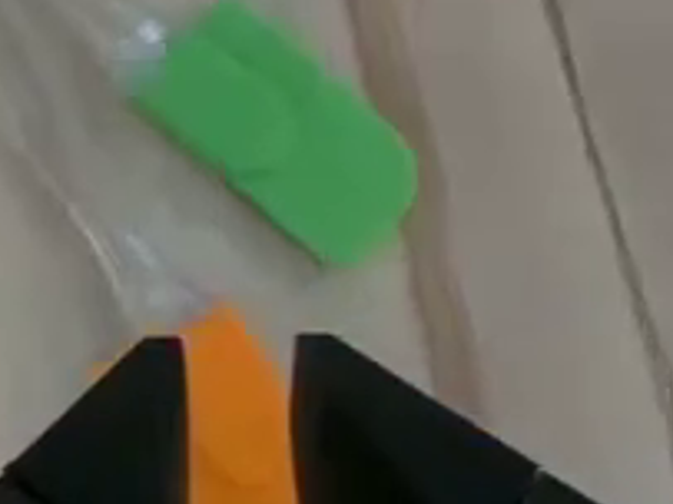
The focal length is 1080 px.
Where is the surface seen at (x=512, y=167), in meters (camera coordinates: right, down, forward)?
(0.036, -0.018, 0.236)

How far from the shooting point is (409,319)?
0.224 meters

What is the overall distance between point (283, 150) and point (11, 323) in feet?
0.215

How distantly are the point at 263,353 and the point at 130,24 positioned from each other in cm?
7.7

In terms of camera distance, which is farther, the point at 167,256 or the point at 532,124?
the point at 532,124

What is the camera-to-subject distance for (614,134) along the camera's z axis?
0.794ft

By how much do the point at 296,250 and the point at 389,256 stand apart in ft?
0.063

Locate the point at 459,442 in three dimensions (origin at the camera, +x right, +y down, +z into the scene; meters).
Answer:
(0.009, 0.014, 0.083)

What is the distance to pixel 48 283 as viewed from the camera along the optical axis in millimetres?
214

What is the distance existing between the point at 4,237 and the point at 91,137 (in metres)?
0.028

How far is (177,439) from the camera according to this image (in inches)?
3.40

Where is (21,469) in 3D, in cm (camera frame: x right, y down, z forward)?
(-2.2, 1.5, 7.4)

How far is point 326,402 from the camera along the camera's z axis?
0.093 m

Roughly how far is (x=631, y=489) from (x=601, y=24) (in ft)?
0.326

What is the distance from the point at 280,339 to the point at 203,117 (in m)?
0.048

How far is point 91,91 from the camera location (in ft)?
0.741

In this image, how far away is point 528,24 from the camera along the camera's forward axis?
24.6 centimetres

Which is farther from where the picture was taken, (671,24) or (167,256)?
(671,24)

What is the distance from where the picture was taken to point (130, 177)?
22.2 cm

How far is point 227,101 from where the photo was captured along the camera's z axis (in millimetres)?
224
